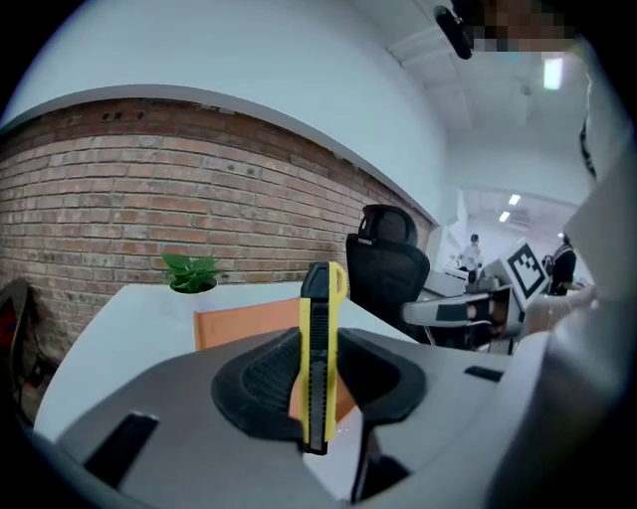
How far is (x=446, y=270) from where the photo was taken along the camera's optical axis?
2.67 meters

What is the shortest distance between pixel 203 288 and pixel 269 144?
65.8cm

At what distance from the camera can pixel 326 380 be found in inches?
3.65

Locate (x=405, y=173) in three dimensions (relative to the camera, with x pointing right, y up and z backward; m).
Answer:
(0.712, 0.677, -1.048)

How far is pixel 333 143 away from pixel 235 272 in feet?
2.58

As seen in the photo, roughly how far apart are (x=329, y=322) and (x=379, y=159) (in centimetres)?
105.6

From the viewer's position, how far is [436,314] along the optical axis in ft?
0.45

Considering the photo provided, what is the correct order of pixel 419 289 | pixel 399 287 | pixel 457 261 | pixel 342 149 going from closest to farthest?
pixel 419 289, pixel 399 287, pixel 342 149, pixel 457 261

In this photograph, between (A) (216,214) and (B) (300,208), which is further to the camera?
(B) (300,208)

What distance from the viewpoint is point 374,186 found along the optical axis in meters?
1.06

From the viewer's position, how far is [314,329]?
0.328 ft

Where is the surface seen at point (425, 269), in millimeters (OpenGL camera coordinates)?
(361, -49, -448)

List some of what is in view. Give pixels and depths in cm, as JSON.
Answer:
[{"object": "box", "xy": [244, 323], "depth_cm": 24.9}, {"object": "knife", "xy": [320, 343], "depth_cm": 9.9}]

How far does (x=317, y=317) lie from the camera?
0.333 ft

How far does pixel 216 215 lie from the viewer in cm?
54.3

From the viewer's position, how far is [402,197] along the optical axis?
1.25 m

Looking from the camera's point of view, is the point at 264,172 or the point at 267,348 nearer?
the point at 267,348

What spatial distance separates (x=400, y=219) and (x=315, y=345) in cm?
59.7
